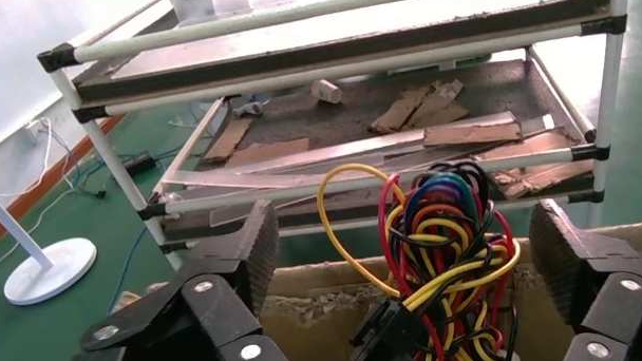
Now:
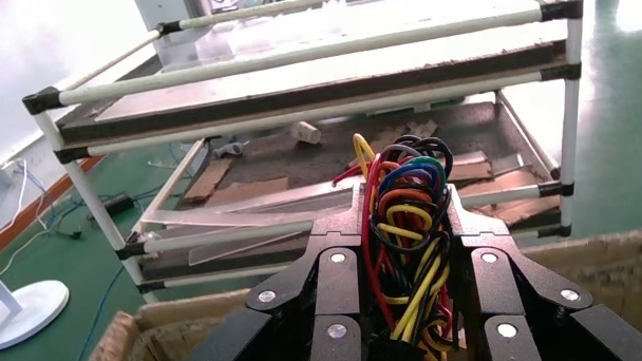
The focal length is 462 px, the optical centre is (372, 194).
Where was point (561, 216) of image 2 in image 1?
[594, 181]
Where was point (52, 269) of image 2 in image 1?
[79, 227]
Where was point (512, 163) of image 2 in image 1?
[542, 124]
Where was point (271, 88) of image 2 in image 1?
[291, 43]
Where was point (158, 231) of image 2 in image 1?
[179, 192]
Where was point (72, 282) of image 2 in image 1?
[99, 240]
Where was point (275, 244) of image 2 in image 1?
[295, 206]
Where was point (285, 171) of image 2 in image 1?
[306, 131]
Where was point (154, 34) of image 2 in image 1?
out of view
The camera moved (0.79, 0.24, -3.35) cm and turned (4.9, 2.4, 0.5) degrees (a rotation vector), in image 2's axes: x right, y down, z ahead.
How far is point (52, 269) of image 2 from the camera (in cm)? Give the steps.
Same point in image 1: (79, 227)
Lens distortion: small
With the camera's turn undone = (79, 227) rotated by (-4.9, -2.4, -0.5) degrees = (48, 271)
Disparity in x = 48 − 52 = -4 px, too small to triangulate
Estimated depth ≈ 213.9 cm
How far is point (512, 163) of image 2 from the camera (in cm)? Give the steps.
Same point in image 1: (542, 124)
Lens distortion: small
With the camera's turn undone = (542, 124) rotated by (-4.9, -2.4, -0.5) degrees = (518, 163)
Disparity in x = 518 − 512 = 6 px, too small to triangulate
Estimated depth ≈ 128.0 cm
